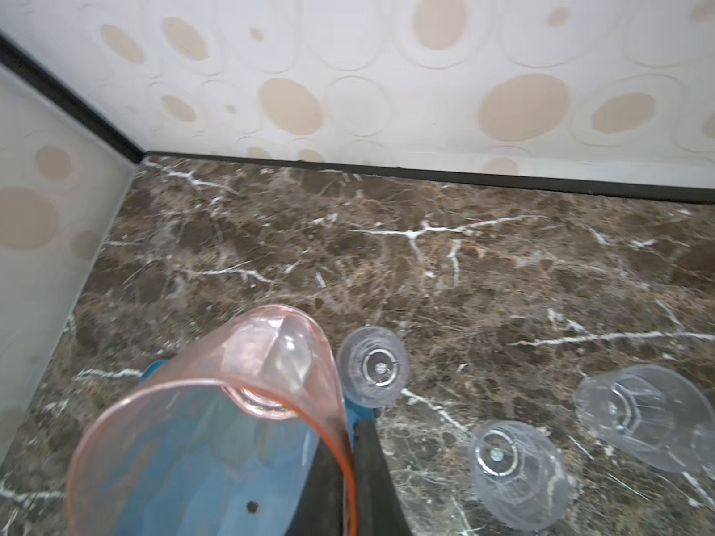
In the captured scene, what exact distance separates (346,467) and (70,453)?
0.65 m

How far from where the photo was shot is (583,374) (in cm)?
37.9

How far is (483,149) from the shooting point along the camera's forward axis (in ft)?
1.55

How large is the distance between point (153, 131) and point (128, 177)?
6.07 inches

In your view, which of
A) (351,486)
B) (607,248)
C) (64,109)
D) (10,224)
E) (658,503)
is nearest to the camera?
(351,486)

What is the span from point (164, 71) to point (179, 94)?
0.04 m

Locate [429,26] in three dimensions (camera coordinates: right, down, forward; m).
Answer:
(0.078, -0.246, 0.327)

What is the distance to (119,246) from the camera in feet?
1.92

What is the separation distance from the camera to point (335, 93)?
433mm

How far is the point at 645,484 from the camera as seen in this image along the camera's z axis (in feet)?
1.11

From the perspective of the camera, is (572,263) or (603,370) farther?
(572,263)

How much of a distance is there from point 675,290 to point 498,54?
1.154 ft

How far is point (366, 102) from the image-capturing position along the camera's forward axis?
1.436 ft

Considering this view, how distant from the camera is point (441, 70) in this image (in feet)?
1.22

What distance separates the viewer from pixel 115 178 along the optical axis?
66.2 cm

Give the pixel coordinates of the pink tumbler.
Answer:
[207, 418]

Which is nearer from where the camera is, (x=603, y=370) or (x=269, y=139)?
(x=603, y=370)

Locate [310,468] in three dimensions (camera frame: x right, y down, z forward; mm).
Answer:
(-12, 46, 74)
